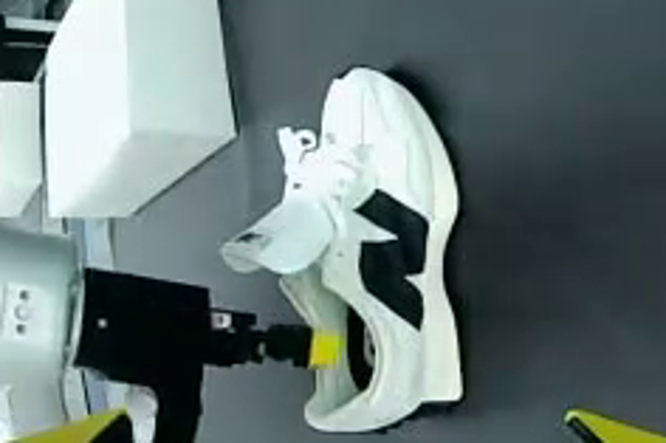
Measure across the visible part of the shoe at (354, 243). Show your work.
Actual span ≈ 24.5 cm
Endpoints: (297, 131), (437, 402)
Span in pixels = √((437 − 297)² + (402 − 131)²) = 305 px
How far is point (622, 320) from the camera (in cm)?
36.1
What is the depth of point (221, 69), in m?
0.71
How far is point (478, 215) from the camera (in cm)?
44.9
